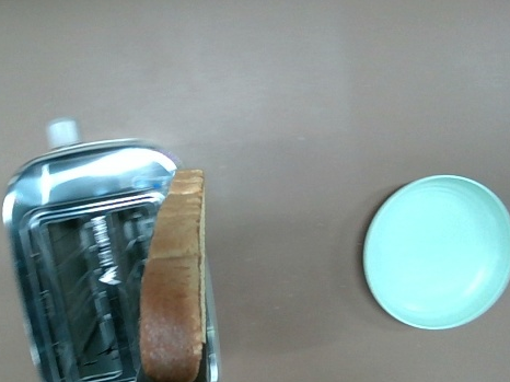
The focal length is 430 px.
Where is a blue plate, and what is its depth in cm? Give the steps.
Pixel: (440, 247)
Edge pixels: (439, 176), (439, 328)
Size in the image = 328 - 176 = 152 px
True size ≈ 19.8 cm
Depth = focal length × true size / size in the image = 430 × 19.8 / 152 = 56.0 cm
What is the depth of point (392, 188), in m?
0.544
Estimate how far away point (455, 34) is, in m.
0.530
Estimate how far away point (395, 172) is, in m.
0.542
